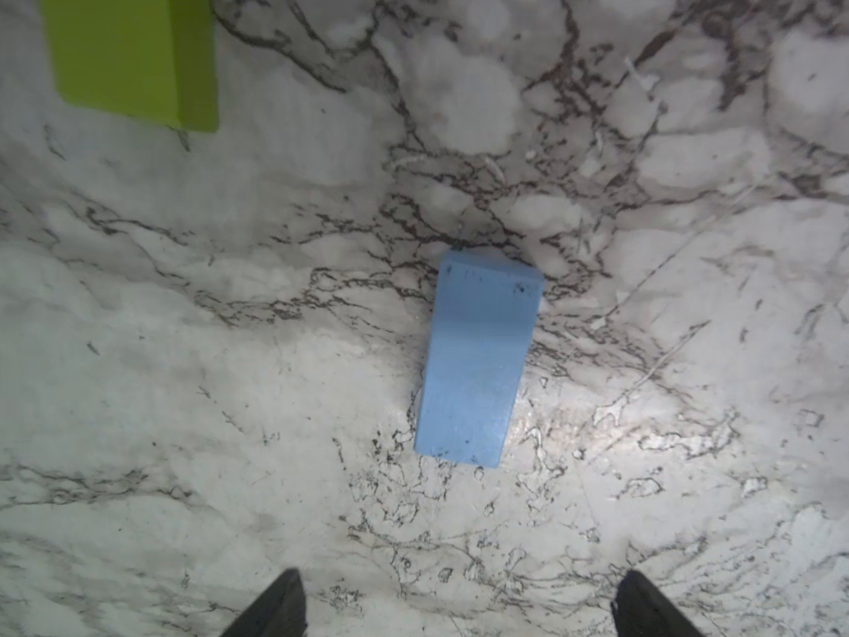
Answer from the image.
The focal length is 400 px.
After a left-right flip of the picture, where would the light blue block located at (487, 299) sit relative to the yellow-green block located at (132, 47): right or left?
Answer: Left.
Which direction, left or right as seen in the image, should the light blue block located at (487, 299) be nudged to get it farther from the yellow-green block located at (132, 47)?
Answer: Right.
